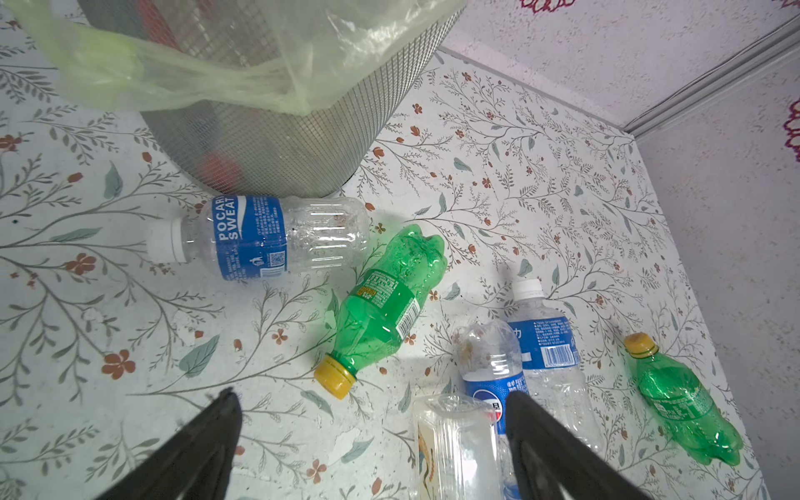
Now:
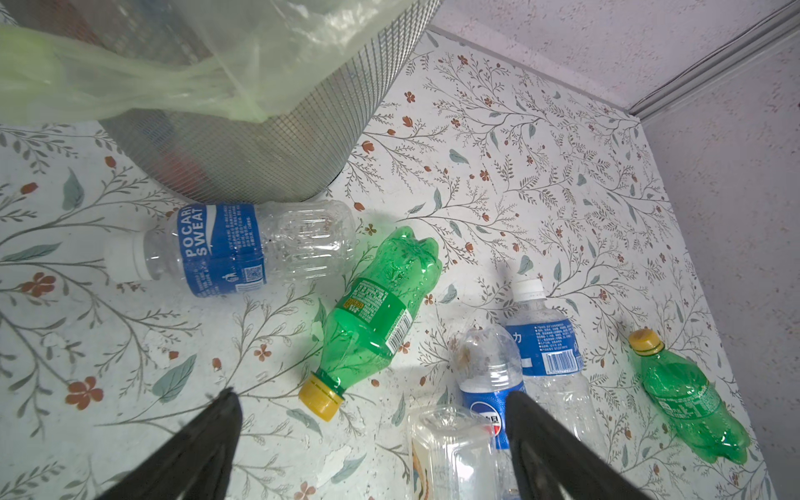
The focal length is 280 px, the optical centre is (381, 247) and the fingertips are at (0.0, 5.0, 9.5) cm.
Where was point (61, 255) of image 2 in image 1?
[101, 238]
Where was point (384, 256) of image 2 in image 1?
[393, 252]
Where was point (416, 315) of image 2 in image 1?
[423, 308]
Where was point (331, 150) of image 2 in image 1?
[348, 152]
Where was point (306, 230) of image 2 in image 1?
[324, 222]
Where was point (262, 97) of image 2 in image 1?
[310, 94]
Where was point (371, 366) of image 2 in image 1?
[379, 354]
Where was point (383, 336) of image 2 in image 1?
[393, 321]
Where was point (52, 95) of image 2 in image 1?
[133, 88]
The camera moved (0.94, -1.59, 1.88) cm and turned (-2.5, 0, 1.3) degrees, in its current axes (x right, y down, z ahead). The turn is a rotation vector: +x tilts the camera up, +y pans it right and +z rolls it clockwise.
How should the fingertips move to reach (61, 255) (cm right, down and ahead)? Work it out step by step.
Same point in image 1: (101, 238)
Lens distortion: small
Corrected for the turn = (101, 238) rotated by (2.5, 0, -1.3) degrees = (100, 232)
Parallax in x = 100 − 61 = 39 px
Pixels from centre = 100 − 381 = -281 px
Depth = (focal length × move right − pixels from centre × move ahead) ÷ parallax = (280 × 0.94 − (-281) × 1.88) ÷ 39 = (263.2 − (-528.28)) ÷ 39 = 791.48 ÷ 39 = 20.3 cm
Right of the camera = (x − centre x) × depth ÷ focal length = (61 − 381) × 20.3 ÷ 280 = -23.2 cm
Down from the camera = (y − centre y) × depth ÷ focal length = (255 − 247) × 20.3 ÷ 280 = 0.6 cm
Offset = (right, down, depth) − fingertips = (-23.2, 0.6, 20.3) − (0.0, 5.0, 9.5) = (-23.2, -4.4, 10.8) cm
Would the fingertips close on that exact spot? no
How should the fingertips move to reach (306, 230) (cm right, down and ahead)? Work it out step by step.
Same point in image 1: (324, 222)
Lens distortion: small
Corrected for the turn = (324, 222) rotated by (2.5, 0, -1.3) degrees = (323, 211)
Parallax in y = 211 − 230 = -19 px
Pixels from centre = 211 − 247 = -36 px
Depth = (focal length × move down − pixels from centre × move ahead) ÷ parallax = (280 × (-1.59) − (-36) × 1.88) ÷ (-19) = (-445.2 − (-67.68)) ÷ (-19) = -377.52 ÷ (-19) = 19.9 cm
Right of the camera = (x − centre x) × depth ÷ focal length = (306 − 381) × 19.9 ÷ 280 = -5.3 cm
Down from the camera = (y − centre y) × depth ÷ focal length = (230 − 247) × 19.9 ÷ 280 = -1.2 cm
Offset = (right, down, depth) − fingertips = (-5.3, -1.2, 19.9) − (0.0, 5.0, 9.5) = (-5.3, -6.2, 10.4) cm
Would the fingertips close on that exact spot? no
